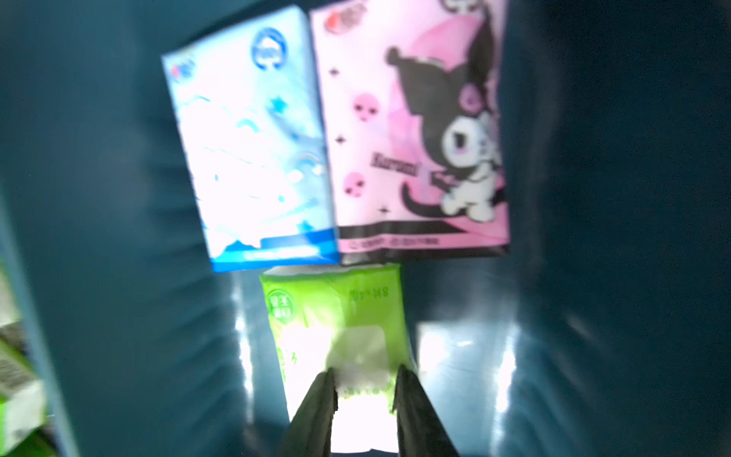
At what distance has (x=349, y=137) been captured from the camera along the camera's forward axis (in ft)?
0.253

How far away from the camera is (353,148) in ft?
0.255

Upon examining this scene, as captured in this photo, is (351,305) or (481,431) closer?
(351,305)

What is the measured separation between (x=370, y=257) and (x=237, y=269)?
51 mm

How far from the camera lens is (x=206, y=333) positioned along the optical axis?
0.119m

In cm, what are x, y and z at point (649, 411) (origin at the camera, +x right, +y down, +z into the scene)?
(7.0, 4.0, 6.2)

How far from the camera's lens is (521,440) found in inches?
4.28

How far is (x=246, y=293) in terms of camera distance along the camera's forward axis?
0.425 ft

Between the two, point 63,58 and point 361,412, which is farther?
point 361,412

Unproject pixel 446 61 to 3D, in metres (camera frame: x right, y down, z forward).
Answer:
(0.022, -0.041, 0.065)

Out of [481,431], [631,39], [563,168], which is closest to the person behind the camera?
[631,39]

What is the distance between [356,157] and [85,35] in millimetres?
81

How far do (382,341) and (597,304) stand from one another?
0.068m

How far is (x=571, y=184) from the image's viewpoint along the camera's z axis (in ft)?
0.278

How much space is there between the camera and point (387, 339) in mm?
90

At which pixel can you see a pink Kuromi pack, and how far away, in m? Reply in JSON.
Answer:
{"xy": [415, 130], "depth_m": 0.071}

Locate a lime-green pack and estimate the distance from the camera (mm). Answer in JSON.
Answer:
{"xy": [336, 317], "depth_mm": 89}

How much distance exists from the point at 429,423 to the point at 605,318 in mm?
60

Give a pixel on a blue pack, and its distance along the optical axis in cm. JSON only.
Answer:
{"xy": [253, 150], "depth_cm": 8.5}

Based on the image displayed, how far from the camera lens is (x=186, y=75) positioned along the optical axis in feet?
0.273
